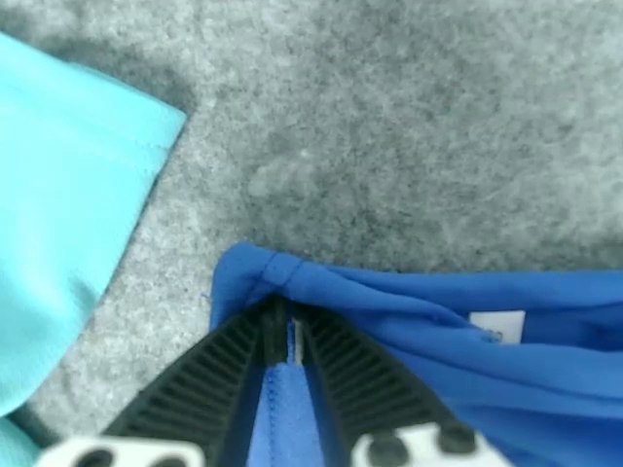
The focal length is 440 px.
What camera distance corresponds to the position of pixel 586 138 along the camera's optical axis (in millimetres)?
115

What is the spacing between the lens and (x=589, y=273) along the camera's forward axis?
4.39 inches

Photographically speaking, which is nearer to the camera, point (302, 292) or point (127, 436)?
point (127, 436)

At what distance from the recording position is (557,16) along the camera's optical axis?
0.357 feet

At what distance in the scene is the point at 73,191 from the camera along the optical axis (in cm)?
10.8

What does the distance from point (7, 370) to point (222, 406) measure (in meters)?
0.057

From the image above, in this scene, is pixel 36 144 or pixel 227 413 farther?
pixel 36 144

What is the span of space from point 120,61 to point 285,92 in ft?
0.140

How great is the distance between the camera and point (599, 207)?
0.391ft

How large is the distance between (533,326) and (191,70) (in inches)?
4.41

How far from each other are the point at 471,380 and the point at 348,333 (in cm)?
3.7

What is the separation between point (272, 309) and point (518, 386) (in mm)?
67

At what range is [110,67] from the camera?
0.112 m

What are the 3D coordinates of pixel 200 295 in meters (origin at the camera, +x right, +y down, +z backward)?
(-0.032, 0.017, -0.126)

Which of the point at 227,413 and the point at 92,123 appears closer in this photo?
the point at 227,413

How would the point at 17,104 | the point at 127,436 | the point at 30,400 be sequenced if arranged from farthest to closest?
the point at 30,400
the point at 17,104
the point at 127,436

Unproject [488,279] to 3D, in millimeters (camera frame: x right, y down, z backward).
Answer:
(46, 12, -115)

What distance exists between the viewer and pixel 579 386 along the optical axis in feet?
0.362

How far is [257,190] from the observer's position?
11.9cm

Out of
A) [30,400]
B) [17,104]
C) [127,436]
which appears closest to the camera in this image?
[127,436]

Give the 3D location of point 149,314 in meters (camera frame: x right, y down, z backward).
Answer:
(-0.046, 0.023, -0.127)

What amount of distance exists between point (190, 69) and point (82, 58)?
2.7 cm

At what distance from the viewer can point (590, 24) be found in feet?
0.358
